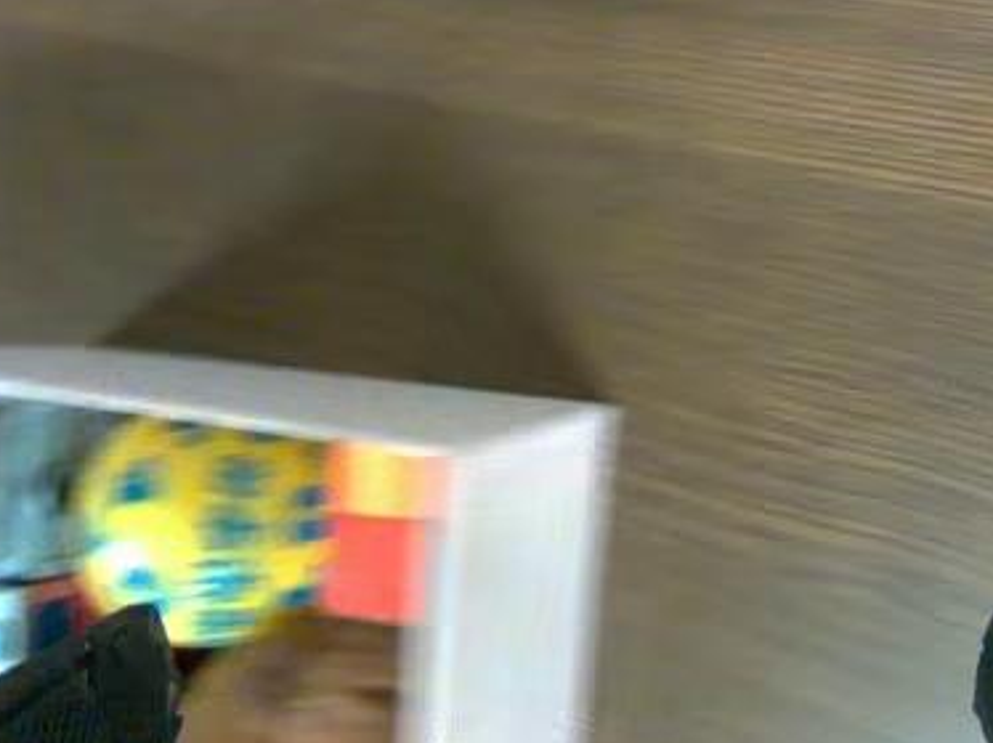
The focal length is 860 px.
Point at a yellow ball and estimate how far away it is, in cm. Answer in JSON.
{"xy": [203, 510], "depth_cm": 19.1}
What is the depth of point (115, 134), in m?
0.289
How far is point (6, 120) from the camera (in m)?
0.302
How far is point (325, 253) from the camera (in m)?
0.266
